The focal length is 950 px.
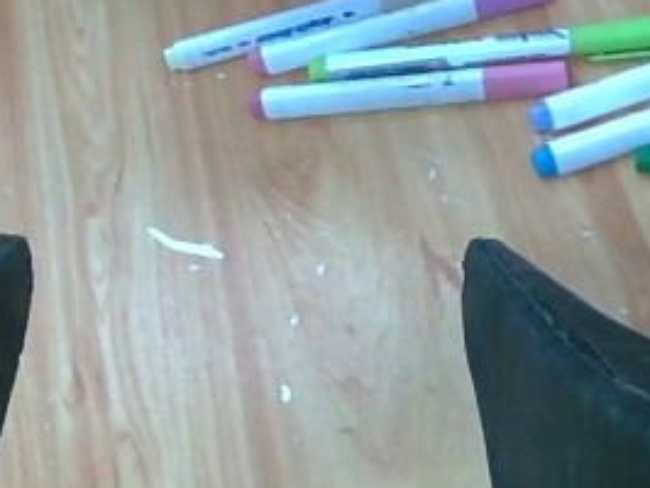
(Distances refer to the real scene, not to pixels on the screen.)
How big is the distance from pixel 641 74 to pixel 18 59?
265 millimetres

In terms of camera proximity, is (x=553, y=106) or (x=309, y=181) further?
(x=309, y=181)

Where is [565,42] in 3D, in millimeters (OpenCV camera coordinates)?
(89, -75, 350)

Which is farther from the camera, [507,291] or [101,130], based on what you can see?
[101,130]

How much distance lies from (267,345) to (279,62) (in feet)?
0.37

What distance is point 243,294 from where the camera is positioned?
1.188ft

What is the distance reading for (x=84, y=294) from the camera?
37.7 centimetres

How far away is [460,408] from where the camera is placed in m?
0.33

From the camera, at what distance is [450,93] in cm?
35.6

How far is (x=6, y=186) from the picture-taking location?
0.40 metres

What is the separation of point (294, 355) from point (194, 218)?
0.07 metres

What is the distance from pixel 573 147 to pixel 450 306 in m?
0.07

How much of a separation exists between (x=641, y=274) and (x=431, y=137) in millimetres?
90

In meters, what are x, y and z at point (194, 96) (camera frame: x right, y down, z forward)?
(-0.055, -0.062, 0.392)

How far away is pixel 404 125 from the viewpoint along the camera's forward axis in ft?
1.20

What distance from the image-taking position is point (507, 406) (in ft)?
0.41

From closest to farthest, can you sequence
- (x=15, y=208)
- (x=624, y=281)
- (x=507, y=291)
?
(x=507, y=291) → (x=624, y=281) → (x=15, y=208)

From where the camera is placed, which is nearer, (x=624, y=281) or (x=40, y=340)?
(x=624, y=281)

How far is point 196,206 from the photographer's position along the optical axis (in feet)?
1.24

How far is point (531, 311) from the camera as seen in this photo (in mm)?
113

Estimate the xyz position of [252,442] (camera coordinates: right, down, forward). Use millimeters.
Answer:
(-26, 69, 345)

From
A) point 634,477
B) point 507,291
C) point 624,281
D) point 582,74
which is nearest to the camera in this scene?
point 634,477

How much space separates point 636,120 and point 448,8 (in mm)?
84
